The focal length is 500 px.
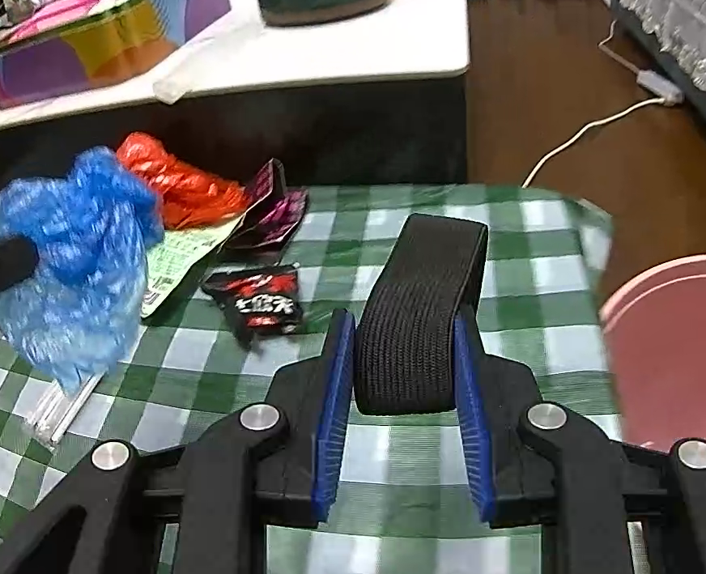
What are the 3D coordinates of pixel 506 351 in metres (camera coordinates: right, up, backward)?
(0.083, -0.037, -0.264)

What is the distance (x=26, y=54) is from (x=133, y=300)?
40.9cm

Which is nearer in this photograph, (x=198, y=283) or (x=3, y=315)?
(x=3, y=315)

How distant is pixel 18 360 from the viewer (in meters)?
0.317

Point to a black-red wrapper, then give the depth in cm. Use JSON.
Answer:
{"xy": [261, 300], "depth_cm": 29.2}

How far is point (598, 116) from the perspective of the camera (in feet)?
3.249

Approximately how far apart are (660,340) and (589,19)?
1.628 meters

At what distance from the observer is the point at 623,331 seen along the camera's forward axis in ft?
1.073

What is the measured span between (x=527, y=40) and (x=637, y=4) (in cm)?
40.6

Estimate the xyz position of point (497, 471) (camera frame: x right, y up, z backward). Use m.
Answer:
(0.021, -0.029, -0.071)

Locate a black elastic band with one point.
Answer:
(421, 312)

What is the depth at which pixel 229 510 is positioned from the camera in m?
0.062

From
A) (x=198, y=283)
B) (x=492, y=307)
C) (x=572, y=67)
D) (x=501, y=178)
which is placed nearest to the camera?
(x=492, y=307)

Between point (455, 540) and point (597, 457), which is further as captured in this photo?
point (455, 540)

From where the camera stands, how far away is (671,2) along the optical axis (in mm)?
843

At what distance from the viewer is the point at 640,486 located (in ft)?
0.213

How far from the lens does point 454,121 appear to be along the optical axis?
1.105 ft

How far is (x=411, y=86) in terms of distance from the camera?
0.321 m

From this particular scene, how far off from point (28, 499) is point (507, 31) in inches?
68.41
